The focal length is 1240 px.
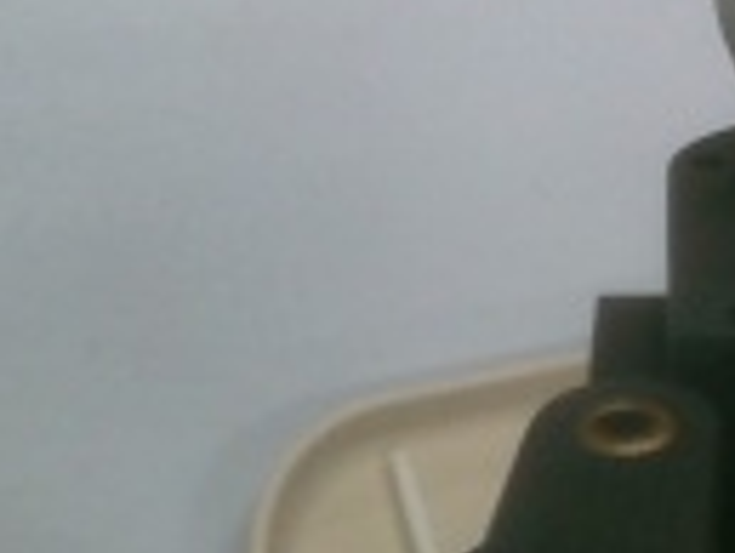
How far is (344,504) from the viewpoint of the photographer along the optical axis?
0.843 ft

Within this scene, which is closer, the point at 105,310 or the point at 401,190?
the point at 105,310

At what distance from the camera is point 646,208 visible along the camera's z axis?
326mm

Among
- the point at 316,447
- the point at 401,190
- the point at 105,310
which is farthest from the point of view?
the point at 401,190

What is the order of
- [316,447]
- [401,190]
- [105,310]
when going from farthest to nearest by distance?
[401,190] → [105,310] → [316,447]

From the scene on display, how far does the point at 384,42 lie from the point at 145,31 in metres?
0.060

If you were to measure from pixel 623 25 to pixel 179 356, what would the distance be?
0.171 metres

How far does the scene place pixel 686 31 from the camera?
371mm

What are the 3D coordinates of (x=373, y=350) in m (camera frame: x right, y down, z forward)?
(0.002, 0.016, 0.282)

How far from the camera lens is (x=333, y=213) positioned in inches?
11.82

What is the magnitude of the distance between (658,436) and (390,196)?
0.782 ft

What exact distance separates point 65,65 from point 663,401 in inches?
10.00

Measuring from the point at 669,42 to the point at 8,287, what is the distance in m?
0.198

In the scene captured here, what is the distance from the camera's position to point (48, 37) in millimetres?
309

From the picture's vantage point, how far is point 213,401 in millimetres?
267

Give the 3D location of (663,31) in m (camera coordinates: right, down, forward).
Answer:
(0.089, -0.075, 0.368)

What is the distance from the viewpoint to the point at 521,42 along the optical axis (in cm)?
34.9

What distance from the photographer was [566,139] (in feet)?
1.090

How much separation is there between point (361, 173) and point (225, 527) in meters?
0.094

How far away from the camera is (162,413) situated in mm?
264

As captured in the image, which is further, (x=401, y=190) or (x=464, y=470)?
(x=401, y=190)

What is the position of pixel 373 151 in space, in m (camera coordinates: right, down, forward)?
(0.002, -0.031, 0.313)
